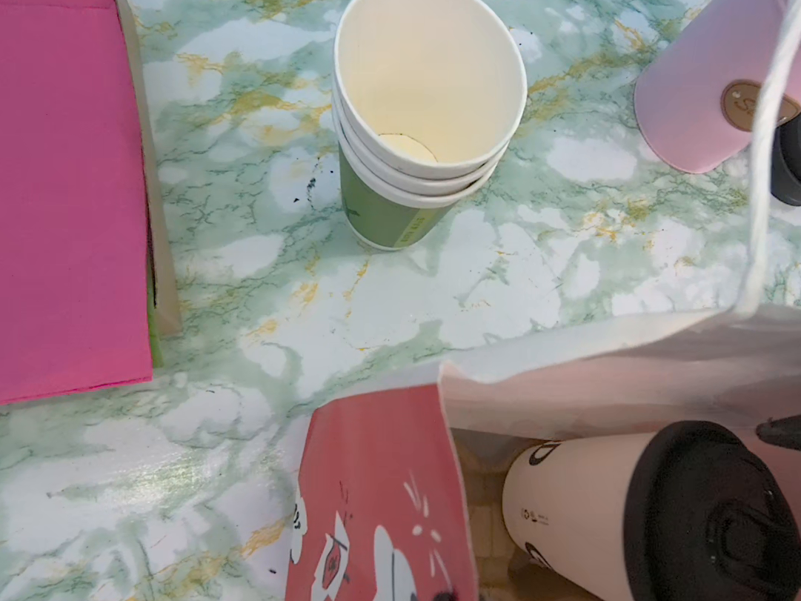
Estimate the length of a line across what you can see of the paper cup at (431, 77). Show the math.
Actual size ≈ 9.0 cm
Edge pixels: (335, 77), (525, 77)
Size in pixels = 525 - 335 = 190 px
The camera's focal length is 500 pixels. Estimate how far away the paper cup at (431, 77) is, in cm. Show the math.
Depth = focal length · actual size / size in pixels = 500 · 9.0 / 190 = 23.7 cm
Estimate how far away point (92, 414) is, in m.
0.28
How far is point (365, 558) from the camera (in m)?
0.12
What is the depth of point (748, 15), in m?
0.33
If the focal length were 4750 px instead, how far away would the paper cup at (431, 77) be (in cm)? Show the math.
Depth = focal length · actual size / size in pixels = 4750 · 9.0 / 190 = 225.0 cm
